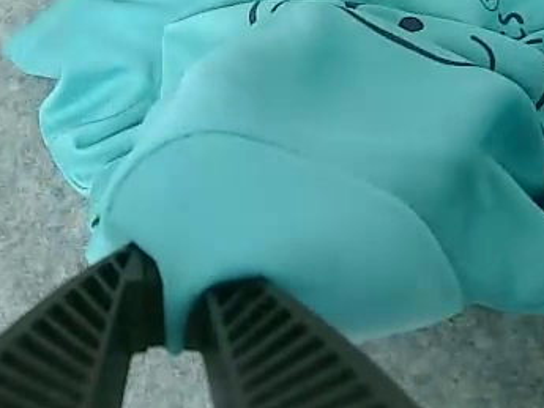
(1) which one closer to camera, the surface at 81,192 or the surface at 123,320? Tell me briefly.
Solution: The surface at 123,320 is closer.
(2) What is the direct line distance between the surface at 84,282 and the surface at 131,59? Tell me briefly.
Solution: Just about 8.3 in.
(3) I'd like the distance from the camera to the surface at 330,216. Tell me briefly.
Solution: That's 5.5 in.
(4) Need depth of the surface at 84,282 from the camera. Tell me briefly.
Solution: It's roughly 4.6 in from the lens.
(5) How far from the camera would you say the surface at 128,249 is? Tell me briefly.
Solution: It's about 5.0 in away.
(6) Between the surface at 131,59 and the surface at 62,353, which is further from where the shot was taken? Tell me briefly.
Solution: The surface at 131,59 is the more distant one.
